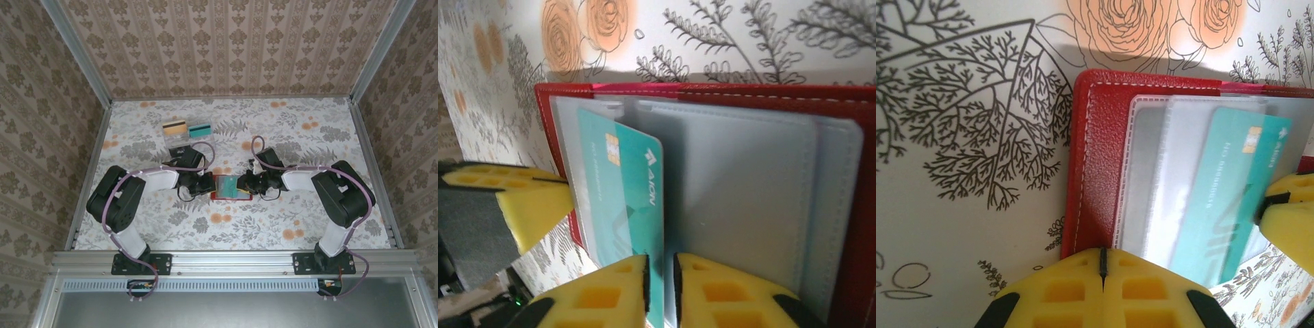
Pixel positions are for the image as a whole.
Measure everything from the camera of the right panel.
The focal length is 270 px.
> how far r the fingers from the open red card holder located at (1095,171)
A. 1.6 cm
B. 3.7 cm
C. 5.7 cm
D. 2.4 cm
B
